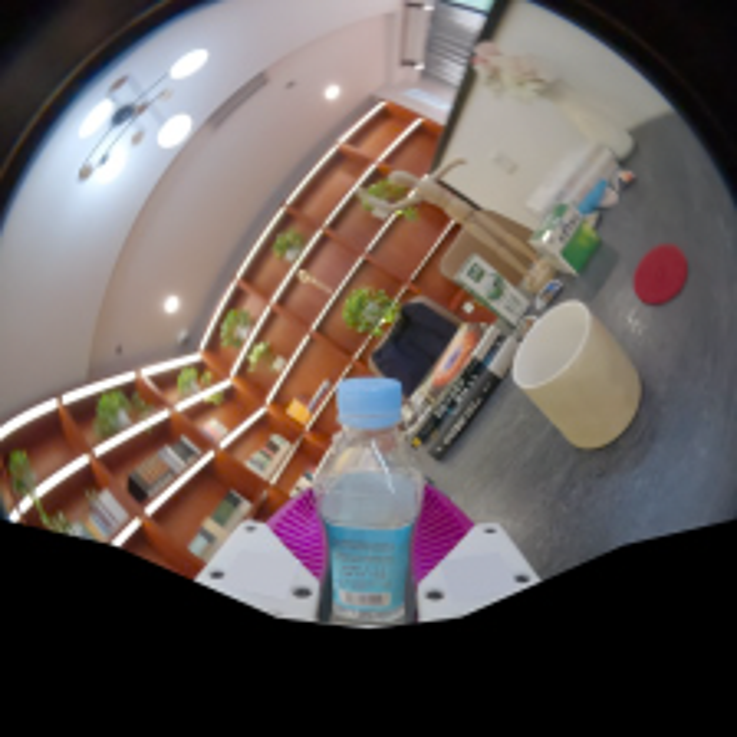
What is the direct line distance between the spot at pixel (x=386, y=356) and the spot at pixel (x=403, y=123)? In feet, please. 8.8 feet
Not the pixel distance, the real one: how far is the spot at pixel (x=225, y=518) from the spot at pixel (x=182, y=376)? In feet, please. 4.2 feet
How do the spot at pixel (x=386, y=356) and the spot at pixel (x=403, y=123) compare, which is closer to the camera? the spot at pixel (x=386, y=356)
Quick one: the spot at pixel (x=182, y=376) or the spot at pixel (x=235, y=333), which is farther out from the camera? the spot at pixel (x=235, y=333)
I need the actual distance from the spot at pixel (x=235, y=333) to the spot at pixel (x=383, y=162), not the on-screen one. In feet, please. 6.7 feet
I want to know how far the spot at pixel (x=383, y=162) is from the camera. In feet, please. 6.8 feet
